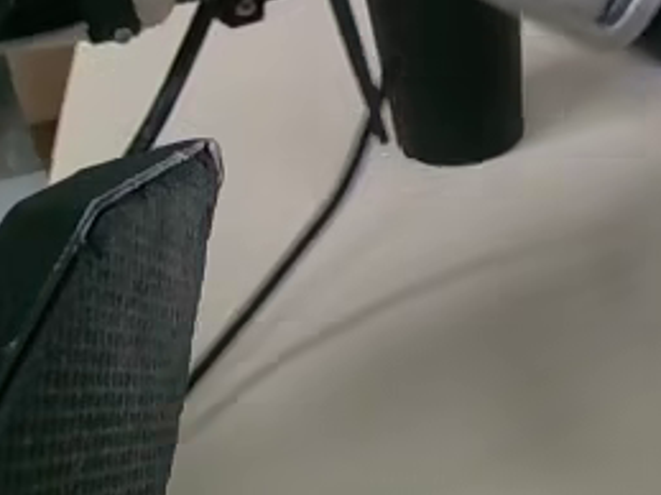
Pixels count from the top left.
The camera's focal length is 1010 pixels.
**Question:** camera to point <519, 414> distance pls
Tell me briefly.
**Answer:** It's about 29.6 cm away.

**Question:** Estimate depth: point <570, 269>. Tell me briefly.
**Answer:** The depth is 34.7 cm.

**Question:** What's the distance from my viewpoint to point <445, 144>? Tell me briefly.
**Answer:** It's 42.1 cm away.

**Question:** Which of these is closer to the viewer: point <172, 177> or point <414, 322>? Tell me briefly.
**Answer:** Point <172, 177>, by the look of it.

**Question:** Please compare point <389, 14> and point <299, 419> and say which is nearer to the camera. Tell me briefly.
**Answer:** That's point <299, 419>.

